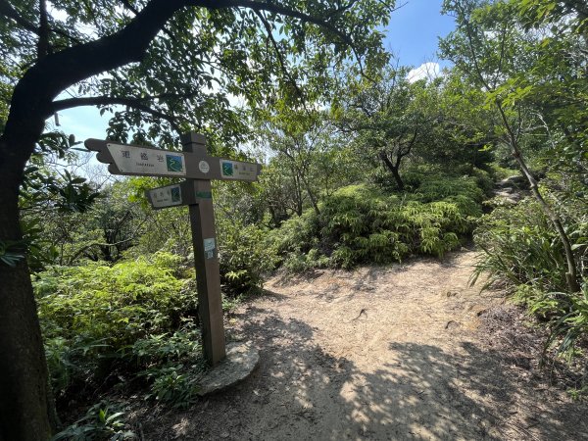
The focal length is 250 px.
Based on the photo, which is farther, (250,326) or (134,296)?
(250,326)

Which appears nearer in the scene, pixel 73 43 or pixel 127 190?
pixel 73 43

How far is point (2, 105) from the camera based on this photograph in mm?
2750

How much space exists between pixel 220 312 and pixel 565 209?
170 inches

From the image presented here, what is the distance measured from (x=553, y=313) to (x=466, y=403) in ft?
5.29

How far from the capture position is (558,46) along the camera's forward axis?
2.01m

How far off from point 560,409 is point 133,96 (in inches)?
202

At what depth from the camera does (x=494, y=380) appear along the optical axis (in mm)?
2254

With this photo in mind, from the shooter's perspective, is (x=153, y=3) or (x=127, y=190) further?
(x=127, y=190)

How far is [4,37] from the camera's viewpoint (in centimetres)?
240

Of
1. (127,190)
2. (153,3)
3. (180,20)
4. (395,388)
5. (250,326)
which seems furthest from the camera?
(127,190)

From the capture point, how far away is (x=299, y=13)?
2385 millimetres

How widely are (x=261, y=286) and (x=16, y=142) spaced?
4.06 metres

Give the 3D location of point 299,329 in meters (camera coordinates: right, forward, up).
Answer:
(0.08, 3.53, -1.56)

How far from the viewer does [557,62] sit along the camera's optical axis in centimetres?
210

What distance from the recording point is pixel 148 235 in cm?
861

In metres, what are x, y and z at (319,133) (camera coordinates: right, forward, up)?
(0.85, 8.09, 2.84)

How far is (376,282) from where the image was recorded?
5016 millimetres

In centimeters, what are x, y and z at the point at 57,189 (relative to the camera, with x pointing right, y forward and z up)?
(-167, 175, 22)

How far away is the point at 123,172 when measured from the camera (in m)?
1.95

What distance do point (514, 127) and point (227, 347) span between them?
4586 millimetres

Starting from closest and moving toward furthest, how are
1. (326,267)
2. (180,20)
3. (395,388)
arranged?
(395,388) < (180,20) < (326,267)

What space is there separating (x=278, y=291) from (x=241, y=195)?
212 inches
